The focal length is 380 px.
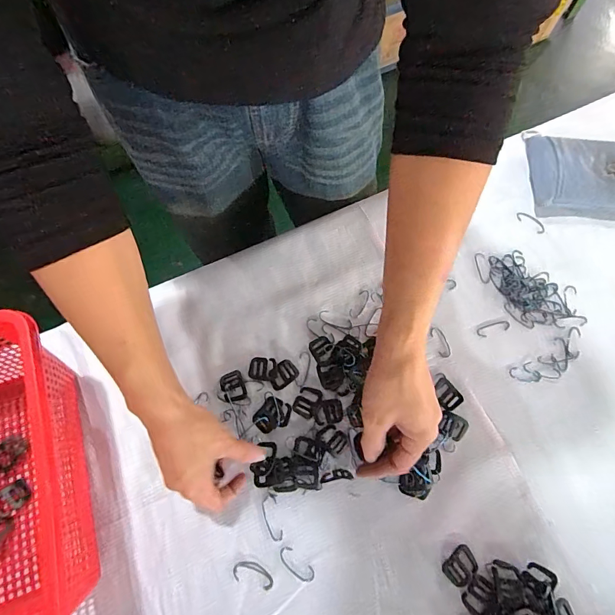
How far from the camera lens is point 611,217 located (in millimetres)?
474

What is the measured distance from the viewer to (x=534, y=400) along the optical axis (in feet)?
1.361

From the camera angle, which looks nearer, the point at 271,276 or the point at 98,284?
the point at 98,284

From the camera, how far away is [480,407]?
409mm

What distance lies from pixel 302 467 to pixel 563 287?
379 millimetres

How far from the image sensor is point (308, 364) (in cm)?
43.0

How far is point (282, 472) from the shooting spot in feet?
1.267

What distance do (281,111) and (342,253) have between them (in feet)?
0.588

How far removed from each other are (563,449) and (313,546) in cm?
27.9

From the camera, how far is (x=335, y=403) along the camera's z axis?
0.413m

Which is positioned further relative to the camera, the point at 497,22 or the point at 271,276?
the point at 271,276

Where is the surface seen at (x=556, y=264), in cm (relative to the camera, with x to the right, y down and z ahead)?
(31.4, -5.4, 47.0)

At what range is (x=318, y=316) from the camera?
0.449 metres

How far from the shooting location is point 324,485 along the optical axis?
0.384m

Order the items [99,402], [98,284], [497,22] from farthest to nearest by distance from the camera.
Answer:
[99,402], [98,284], [497,22]

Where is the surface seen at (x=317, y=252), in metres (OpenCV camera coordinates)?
(0.013, -0.070, 0.479)

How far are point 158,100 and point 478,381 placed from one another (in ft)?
1.408

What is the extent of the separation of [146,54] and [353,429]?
1.280ft

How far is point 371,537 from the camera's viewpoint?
1.224 ft

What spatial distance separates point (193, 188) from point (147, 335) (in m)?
0.236

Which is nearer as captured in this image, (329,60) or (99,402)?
(329,60)

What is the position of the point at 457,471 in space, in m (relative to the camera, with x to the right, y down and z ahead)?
(0.156, 0.170, 0.390)

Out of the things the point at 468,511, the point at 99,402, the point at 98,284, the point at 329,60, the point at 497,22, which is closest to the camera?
the point at 497,22
